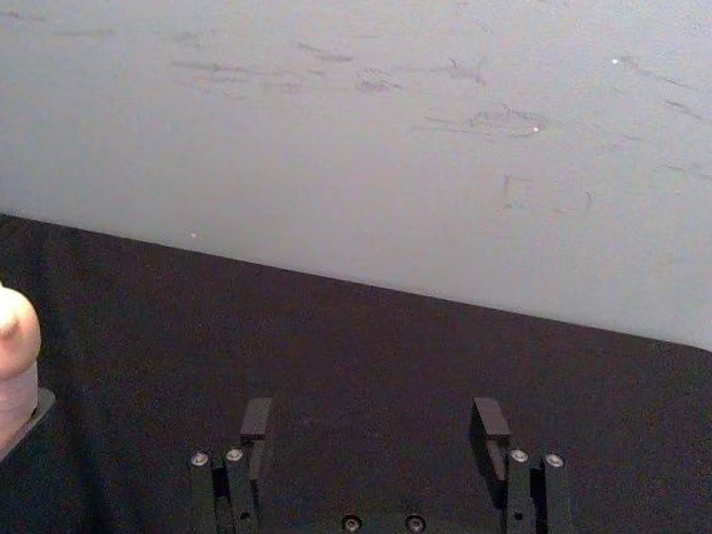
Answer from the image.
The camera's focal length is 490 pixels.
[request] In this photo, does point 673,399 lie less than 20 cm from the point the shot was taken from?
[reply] nope
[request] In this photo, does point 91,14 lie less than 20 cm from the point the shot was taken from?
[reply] nope
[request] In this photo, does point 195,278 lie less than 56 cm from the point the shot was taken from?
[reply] yep
